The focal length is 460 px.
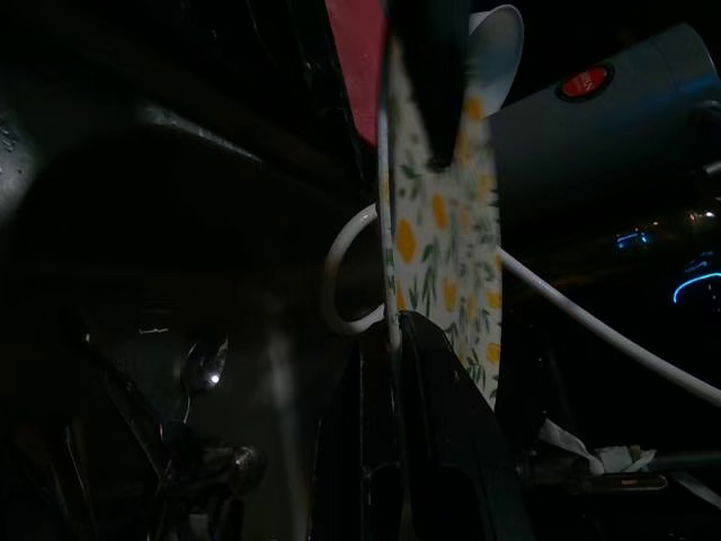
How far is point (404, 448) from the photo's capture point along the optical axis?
74 mm

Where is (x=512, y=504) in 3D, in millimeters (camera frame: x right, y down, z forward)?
(20, 33, 62)

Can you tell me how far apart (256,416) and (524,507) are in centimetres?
43.7

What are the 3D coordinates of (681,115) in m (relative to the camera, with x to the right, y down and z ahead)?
(0.253, -0.117, 0.360)

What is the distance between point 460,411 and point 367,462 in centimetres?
1.7

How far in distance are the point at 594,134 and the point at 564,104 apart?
0.039m

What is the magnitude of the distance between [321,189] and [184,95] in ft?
0.396

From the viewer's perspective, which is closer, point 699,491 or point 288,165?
point 288,165

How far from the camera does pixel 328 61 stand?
0.253 metres

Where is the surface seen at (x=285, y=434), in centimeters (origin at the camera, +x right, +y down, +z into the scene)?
(-8.4, 18.3, 47.9)

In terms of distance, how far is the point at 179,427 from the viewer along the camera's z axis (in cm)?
38.5

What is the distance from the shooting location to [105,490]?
32.5 cm

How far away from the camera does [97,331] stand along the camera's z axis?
0.344 meters

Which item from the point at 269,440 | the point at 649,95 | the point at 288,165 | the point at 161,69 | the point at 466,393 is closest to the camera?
the point at 466,393

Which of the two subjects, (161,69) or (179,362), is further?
(179,362)

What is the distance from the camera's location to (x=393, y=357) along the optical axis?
0.284 feet

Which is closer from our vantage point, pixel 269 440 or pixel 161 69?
pixel 161 69

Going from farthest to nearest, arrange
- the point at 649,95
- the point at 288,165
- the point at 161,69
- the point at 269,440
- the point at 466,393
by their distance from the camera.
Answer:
the point at 269,440
the point at 649,95
the point at 288,165
the point at 161,69
the point at 466,393

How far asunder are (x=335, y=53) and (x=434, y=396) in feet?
0.761

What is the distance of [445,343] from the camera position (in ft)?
0.295

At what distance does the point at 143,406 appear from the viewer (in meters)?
0.366

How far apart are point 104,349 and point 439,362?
347 mm

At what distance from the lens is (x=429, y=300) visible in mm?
151
